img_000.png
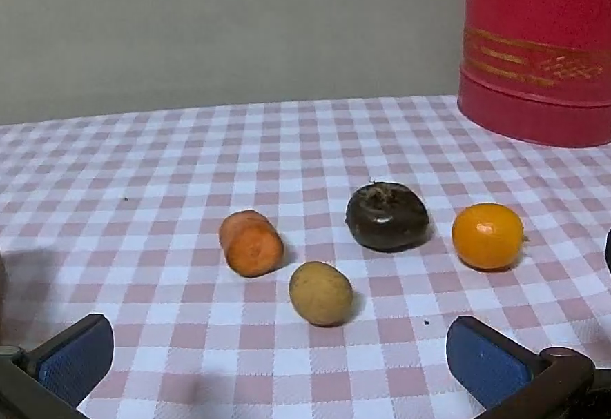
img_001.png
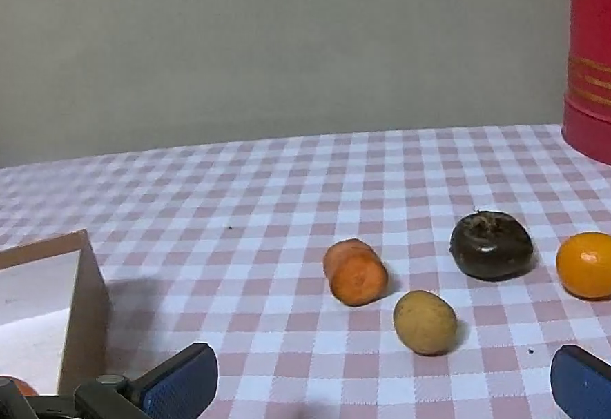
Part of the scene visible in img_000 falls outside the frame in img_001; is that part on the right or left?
right
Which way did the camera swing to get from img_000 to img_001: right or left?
left
